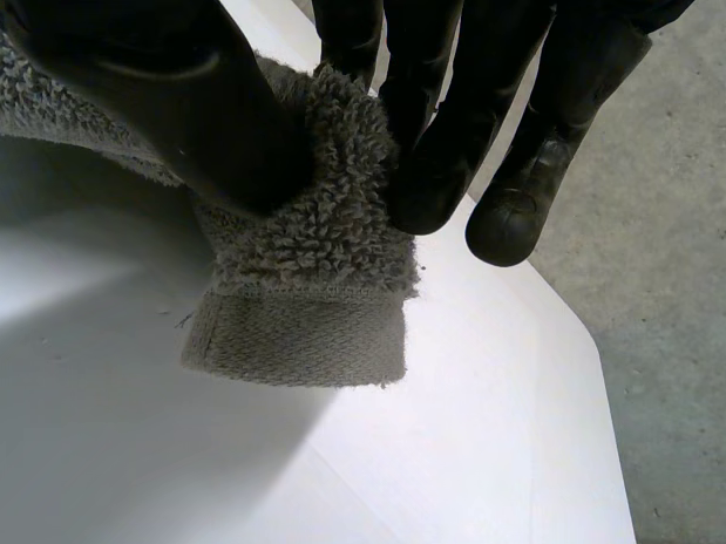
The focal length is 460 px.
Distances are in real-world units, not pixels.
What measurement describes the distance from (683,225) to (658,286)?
0.290 feet

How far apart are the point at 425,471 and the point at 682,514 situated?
0.75m

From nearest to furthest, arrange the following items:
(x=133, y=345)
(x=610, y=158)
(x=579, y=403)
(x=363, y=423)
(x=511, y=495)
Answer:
(x=133, y=345), (x=363, y=423), (x=511, y=495), (x=579, y=403), (x=610, y=158)

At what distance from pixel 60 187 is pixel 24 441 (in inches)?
4.05

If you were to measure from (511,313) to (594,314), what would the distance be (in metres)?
0.28

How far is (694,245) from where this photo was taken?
0.60 meters

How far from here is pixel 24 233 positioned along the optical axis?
6.32 inches

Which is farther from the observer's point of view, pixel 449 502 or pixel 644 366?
pixel 644 366

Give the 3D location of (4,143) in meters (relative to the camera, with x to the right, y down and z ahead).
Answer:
(-0.141, -0.050, 0.177)

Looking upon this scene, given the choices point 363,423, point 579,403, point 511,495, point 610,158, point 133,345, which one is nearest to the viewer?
point 133,345

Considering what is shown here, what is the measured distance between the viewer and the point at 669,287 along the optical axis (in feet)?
2.07

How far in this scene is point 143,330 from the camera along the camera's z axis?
0.566 ft

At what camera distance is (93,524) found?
12.6 centimetres

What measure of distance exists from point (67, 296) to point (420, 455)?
0.589 ft

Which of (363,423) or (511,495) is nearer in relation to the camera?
(363,423)

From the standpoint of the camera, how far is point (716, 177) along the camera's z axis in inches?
22.42

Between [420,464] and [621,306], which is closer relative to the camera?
[420,464]

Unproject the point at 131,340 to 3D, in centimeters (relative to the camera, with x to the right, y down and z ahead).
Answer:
(-8.4, 2.5, 16.7)

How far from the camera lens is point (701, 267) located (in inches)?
23.98

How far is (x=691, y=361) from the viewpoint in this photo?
654 millimetres

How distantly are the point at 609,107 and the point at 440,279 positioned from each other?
0.38 metres

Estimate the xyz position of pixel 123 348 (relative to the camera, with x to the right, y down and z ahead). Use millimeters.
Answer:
(-85, 27, 163)

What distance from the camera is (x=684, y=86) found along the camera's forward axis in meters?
0.55
